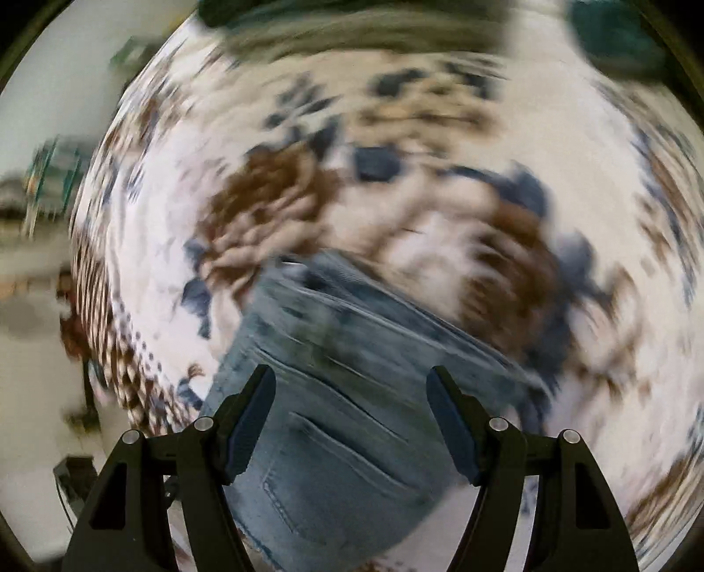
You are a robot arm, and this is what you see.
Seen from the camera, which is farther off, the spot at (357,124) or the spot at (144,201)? The spot at (144,201).
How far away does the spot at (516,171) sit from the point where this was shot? 14.4 cm.
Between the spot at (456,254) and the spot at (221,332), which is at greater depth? The spot at (221,332).
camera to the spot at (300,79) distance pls 19.6 cm.
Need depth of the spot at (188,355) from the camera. 25.1 cm.
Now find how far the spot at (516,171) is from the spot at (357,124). 12.4 cm.
